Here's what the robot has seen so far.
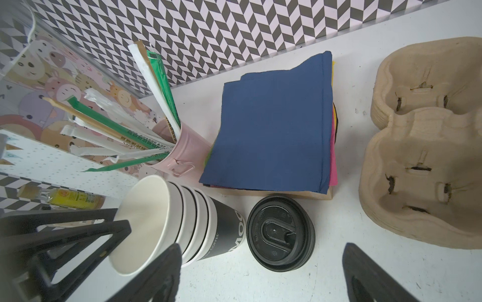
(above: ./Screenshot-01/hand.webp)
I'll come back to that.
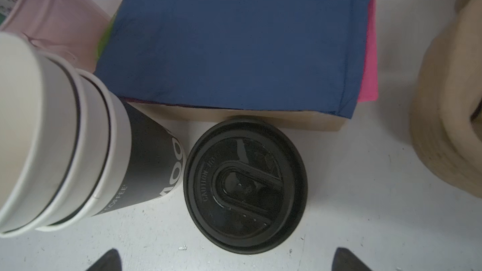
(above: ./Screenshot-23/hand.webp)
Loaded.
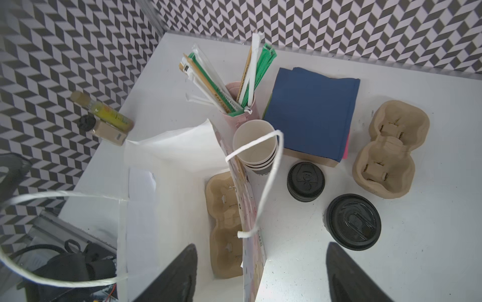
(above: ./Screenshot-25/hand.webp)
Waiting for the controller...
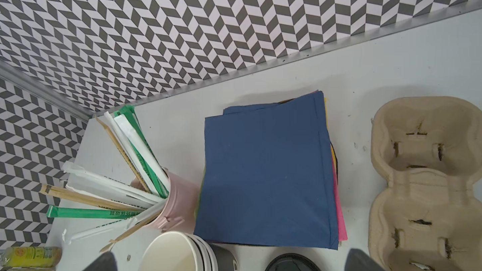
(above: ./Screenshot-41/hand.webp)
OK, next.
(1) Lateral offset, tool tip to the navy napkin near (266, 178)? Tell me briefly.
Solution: Roughly 8 centimetres right.
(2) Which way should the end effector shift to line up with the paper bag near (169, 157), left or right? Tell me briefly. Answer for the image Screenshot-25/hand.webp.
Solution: Left!
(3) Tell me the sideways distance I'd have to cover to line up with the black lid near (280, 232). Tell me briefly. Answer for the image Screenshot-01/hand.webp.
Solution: Best guess: 3 centimetres right.
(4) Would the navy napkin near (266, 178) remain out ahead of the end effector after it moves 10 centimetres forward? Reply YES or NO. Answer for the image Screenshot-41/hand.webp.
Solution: YES.
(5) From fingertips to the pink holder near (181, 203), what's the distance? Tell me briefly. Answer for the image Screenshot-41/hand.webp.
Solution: Around 28 centimetres, I'd say.
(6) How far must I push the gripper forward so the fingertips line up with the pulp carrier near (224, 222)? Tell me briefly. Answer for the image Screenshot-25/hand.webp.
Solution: I'd say 23 centimetres.
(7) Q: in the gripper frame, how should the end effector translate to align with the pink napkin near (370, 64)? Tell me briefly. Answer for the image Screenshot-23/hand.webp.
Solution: About 9 centimetres right and 6 centimetres up.
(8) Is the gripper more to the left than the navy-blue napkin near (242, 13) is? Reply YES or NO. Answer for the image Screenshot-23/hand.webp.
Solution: YES.
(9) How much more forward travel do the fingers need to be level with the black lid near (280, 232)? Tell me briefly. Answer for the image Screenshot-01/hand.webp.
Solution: It's 9 centimetres.
